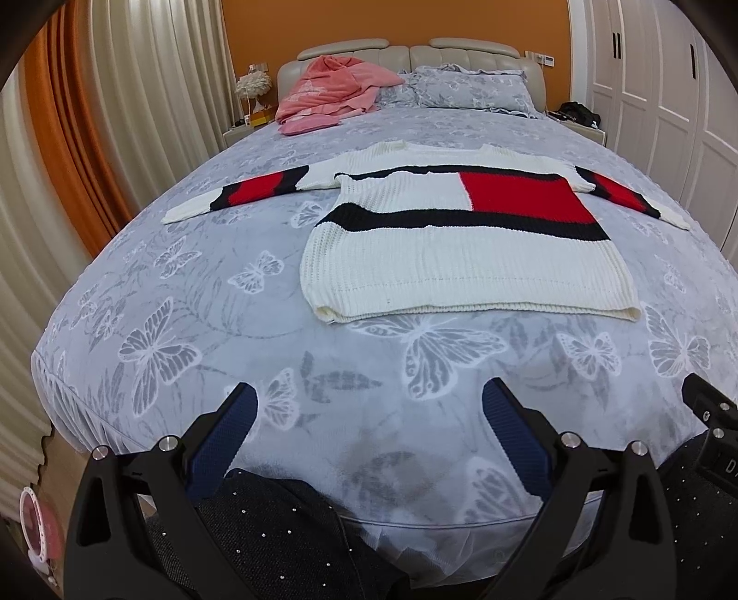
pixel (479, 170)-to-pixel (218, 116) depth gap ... 1148 millimeters
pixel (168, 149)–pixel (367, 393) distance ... 1846 millimeters
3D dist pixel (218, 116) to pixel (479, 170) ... 2133 millimeters
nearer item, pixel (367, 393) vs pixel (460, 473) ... Pixel (460, 473)
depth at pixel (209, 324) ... 273 millimeters
